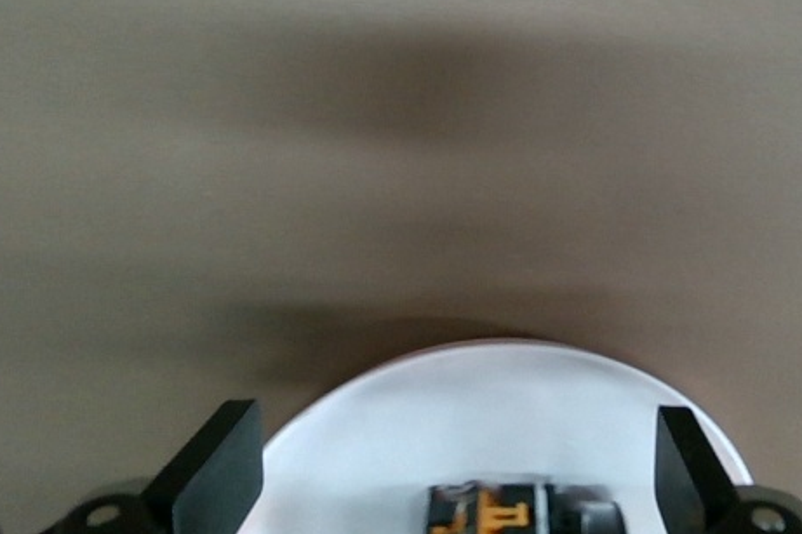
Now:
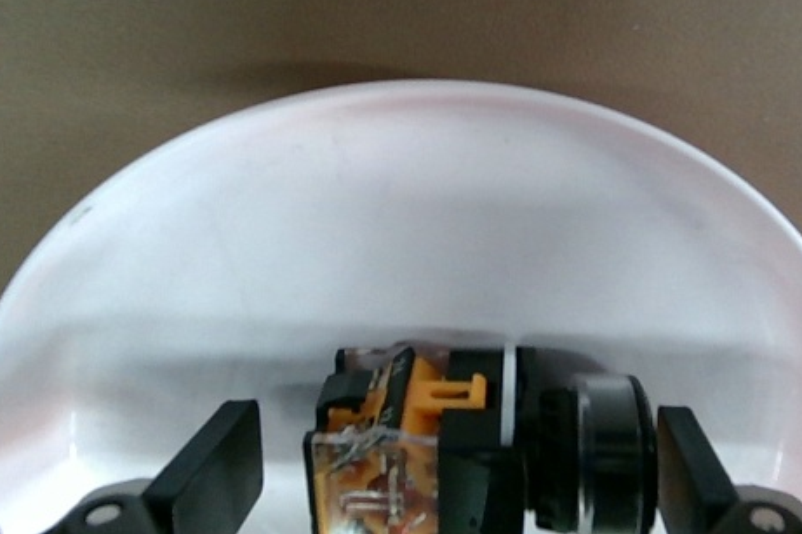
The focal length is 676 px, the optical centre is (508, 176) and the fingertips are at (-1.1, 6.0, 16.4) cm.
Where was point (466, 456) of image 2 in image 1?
out of view
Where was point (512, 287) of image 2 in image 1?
[537, 444]
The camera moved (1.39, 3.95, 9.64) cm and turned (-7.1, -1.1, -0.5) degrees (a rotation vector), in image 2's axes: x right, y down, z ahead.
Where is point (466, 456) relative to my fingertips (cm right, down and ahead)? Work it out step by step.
Same point in image 1: out of view, so can't triangulate
Depth: about 12.3 cm
Right of the camera = (x - centre x) * depth / focal length = (466 - 508) * 12.3 / 676 = -0.8 cm
Down from the camera = (y - centre y) * depth / focal length = (456 - 176) * 12.3 / 676 = 5.1 cm
From the fingertips = (right, down, depth) - fingertips = (-0.8, 5.1, 12.3) - (-1.1, 6.0, 16.4) = (0.3, -0.9, -4.1) cm
Would closing now pinch that exact spot? maybe
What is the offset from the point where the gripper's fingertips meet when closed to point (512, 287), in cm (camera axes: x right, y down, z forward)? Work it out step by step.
Same point in image 1: (537, 444)
Lens distortion: small
With the camera's turn undone = (537, 444) rotated by (7.1, 1.1, 0.5) degrees = (547, 352)
Shift in y = 352 - 287 = 65 px
Pixels from centre = 352 - 176 = 176 px
Depth = (focal length * move down - pixels from centre * move ahead) / shift = (676 * 3.95 - 176 * 9.64) / 65 = (2670.2 - 1696.64) / 65 = 973.56 / 65 = 15.0 cm
Right of the camera = (x - centre x) * depth / focal length = (512 - 508) * 15.0 / 676 = 0.1 cm
Down from the camera = (y - centre y) * depth / focal length = (287 - 176) * 15.0 / 676 = 2.5 cm
From the fingertips = (right, down, depth) - fingertips = (0.1, 2.5, 15.0) - (-1.1, 6.0, 16.4) = (1.2, -3.5, -1.4) cm
Would closing now pinch that exact spot? no
